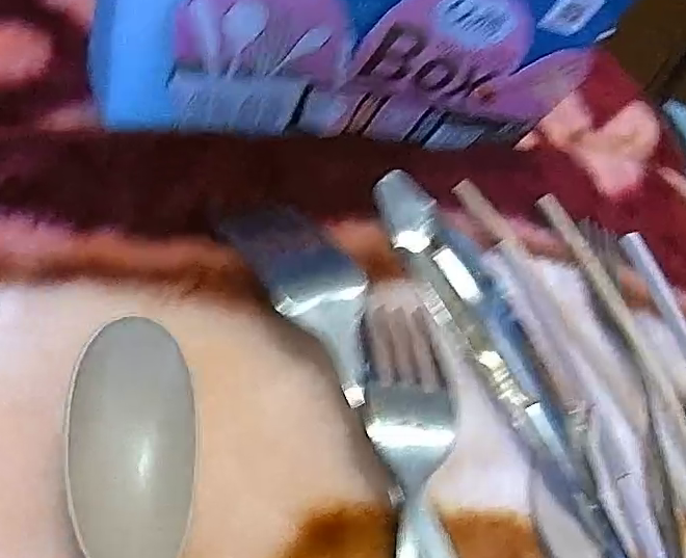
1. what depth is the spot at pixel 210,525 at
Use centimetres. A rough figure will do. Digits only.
13
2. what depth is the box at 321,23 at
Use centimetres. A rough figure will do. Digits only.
19
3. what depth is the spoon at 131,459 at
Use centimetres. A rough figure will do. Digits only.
11
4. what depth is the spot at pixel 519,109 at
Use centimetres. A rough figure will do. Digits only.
25
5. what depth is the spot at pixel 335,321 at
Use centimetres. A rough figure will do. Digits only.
16
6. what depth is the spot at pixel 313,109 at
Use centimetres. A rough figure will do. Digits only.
22
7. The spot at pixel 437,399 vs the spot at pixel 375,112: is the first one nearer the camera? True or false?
true
